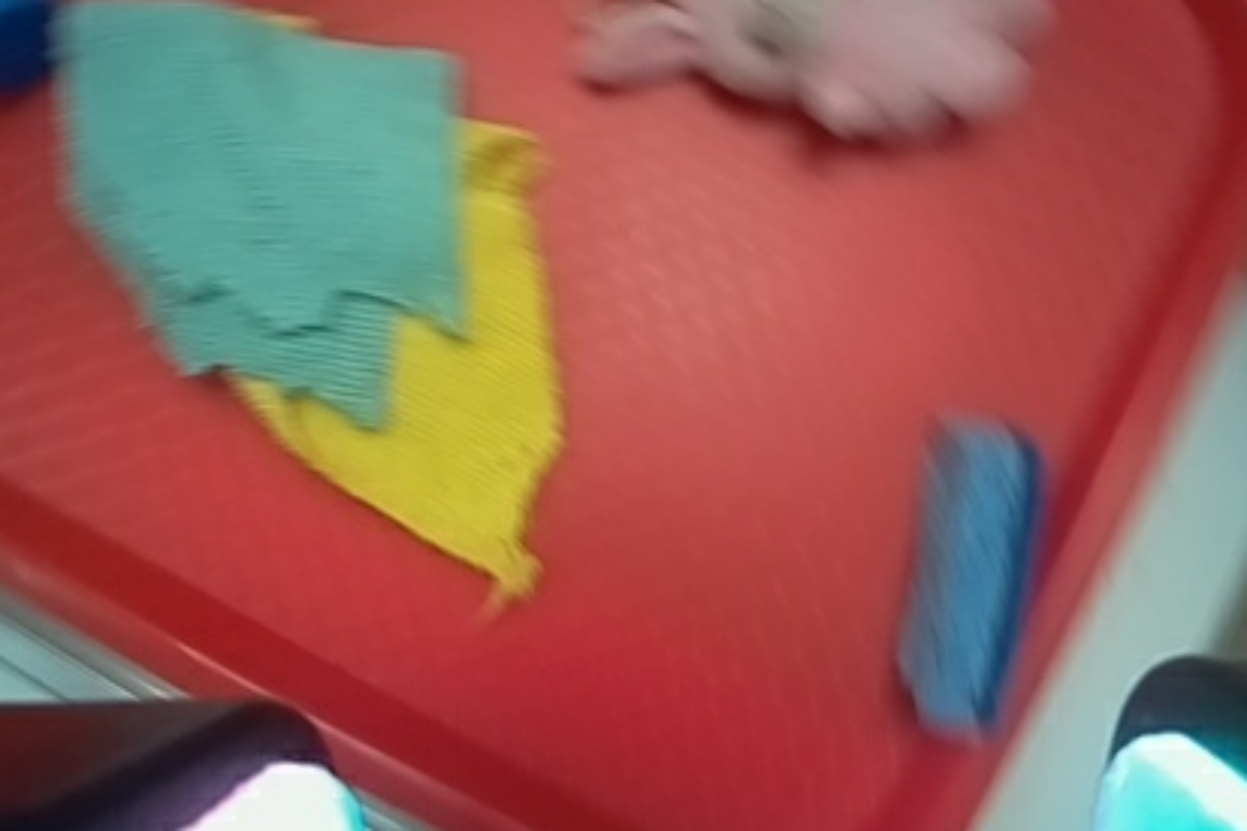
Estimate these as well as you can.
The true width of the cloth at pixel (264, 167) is four inches.
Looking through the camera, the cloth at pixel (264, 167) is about eleven inches away.
